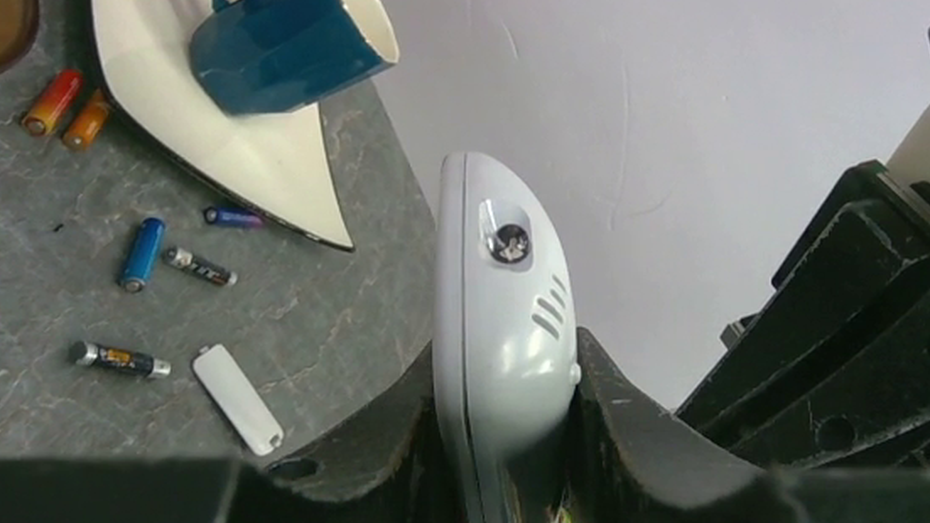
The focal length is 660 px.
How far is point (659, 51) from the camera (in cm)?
76.1
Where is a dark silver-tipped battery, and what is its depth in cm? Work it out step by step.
Position in the image: (122, 360)
Edge pixels: (69, 350), (169, 369)
Size in the image = sqrt((169 - 69)^2 + (369 - 350)^2) = 102 px
Real size: about 4.1 cm
Distance from the camera = focal length * real size / size in the image = 660 * 4.1 / 102 = 26.5 cm
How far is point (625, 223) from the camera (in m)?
0.795
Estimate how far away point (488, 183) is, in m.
0.094
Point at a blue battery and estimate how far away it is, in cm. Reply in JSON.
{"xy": [149, 237], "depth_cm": 31.8}
